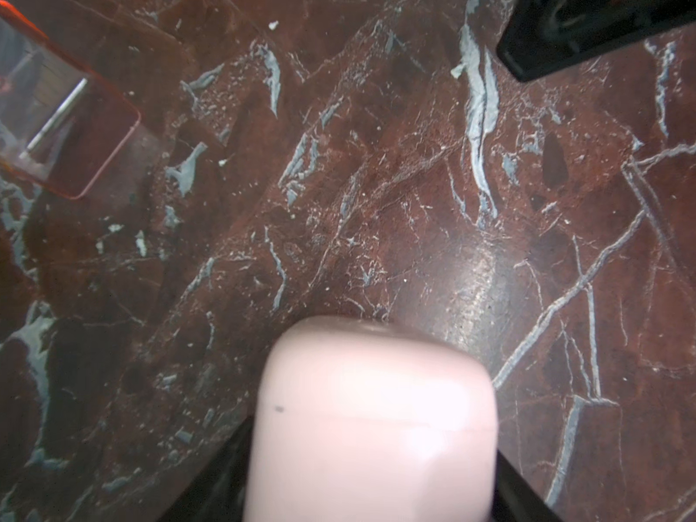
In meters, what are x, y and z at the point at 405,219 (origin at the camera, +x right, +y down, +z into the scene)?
(0.029, -0.020, 0.146)

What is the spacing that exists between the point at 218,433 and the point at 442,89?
19.3cm

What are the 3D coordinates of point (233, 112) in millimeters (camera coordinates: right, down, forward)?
(-57, -70, 148)

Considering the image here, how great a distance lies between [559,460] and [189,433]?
0.562 ft

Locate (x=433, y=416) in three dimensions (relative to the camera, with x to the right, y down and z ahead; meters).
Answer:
(0.018, 0.030, 0.060)

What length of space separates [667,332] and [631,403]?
0.040 m

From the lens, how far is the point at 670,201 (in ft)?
0.510

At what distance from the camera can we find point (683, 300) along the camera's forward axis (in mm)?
149

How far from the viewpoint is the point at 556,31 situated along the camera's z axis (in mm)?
83

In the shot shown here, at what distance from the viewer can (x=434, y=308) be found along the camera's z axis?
0.466 ft

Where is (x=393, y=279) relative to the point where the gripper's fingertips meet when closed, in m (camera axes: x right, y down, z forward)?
(0.020, -0.042, 0.047)

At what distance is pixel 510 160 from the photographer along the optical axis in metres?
0.153

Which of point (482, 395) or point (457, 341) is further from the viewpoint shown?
point (457, 341)

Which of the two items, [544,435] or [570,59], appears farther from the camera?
[544,435]

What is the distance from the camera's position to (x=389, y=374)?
0.200 feet

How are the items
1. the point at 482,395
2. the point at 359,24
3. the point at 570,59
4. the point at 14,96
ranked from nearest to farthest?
the point at 482,395 < the point at 570,59 < the point at 14,96 < the point at 359,24

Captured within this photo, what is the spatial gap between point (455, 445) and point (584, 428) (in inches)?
5.04

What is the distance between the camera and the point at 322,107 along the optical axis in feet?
0.495

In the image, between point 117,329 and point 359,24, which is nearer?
point 117,329

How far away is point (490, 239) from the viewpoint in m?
0.148

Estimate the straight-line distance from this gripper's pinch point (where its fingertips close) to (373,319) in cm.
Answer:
5.1

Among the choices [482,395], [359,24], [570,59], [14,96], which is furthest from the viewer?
[359,24]

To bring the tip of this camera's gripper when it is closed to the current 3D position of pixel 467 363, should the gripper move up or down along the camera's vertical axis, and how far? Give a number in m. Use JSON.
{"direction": "up", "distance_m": 0.027}

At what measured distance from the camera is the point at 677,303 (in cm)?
14.9

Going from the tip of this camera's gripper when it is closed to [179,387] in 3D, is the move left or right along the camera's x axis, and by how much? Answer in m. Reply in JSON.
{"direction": "left", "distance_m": 0.077}

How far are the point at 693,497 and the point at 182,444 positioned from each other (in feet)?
0.797

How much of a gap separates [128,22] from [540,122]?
221mm
